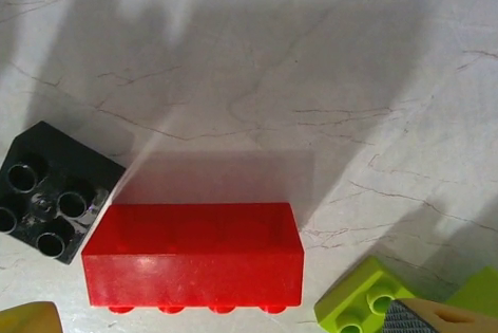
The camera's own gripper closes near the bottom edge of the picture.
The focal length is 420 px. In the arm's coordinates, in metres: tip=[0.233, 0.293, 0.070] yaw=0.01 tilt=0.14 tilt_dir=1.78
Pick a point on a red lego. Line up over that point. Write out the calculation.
Red lego: pixel (192, 254)
Spot straight below the gripper: (225, 260)
Offset right in the picture ≈ -0.009 m
Offset up in the picture ≈ 0.002 m
Picture right, in the arm's axes = (cos(yaw), sin(yaw)) = (cos(0.01), sin(0.01)) = (1.000, 0.010)
Picture up, in the arm's axes = (-sin(yaw), cos(yaw)) = (-0.010, 1.000)
Move = offset right · picture right + offset up · picture up = -0.009 · (1.000, 0.010) + 0.002 · (-0.010, 1.000) = (-0.009, 0.002) m
Goal = tip + move = (0.233, 0.293) + (-0.009, 0.002) = (0.224, 0.295) m
Distance to move = √((-0.009)² + 0.002²) = 0.009 m
Lined up before moving (within 0.02 m)? 0.009 < 0.02, so yes
